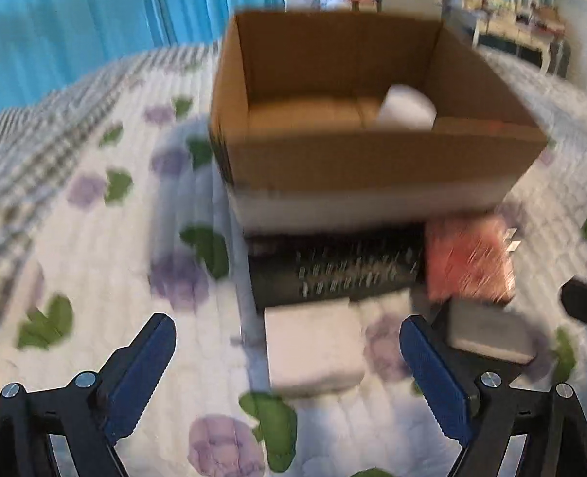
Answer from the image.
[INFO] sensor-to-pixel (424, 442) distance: 123 mm
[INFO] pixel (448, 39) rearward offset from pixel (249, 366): 60 mm
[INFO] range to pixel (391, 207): 174 mm
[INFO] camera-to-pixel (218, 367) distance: 152 mm
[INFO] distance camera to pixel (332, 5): 1245 mm
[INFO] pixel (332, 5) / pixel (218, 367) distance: 1740 mm
